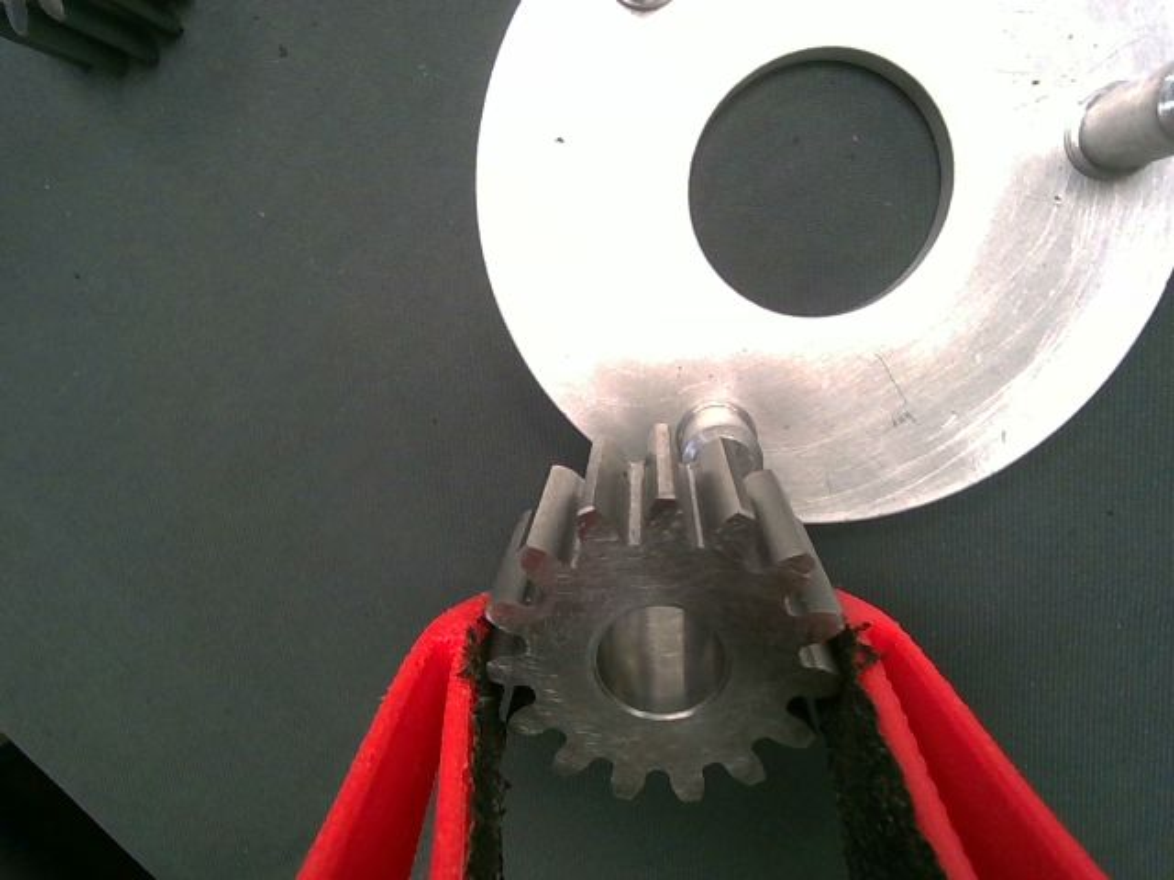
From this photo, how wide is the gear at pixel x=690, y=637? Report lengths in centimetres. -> 3.7 centimetres
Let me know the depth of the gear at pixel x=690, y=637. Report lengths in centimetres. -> 8.7 centimetres
